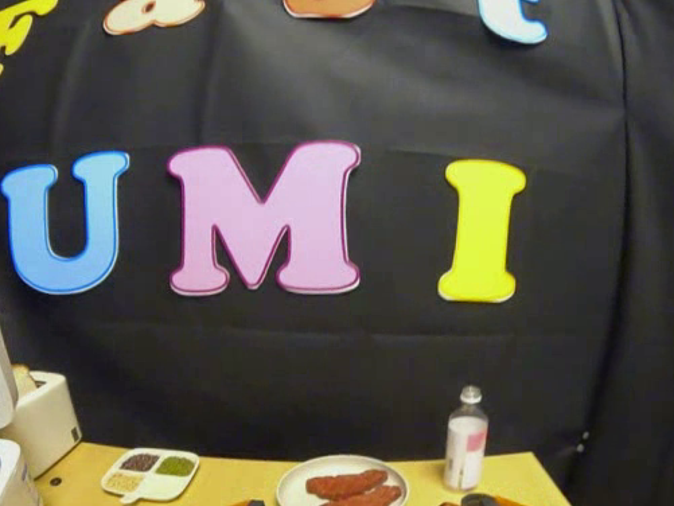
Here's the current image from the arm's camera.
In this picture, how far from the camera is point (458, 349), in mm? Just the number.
785
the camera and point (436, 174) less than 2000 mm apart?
yes
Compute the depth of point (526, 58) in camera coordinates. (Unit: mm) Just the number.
809
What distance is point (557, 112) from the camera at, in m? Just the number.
0.808
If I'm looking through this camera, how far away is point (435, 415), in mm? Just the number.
782
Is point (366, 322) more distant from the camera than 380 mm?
yes
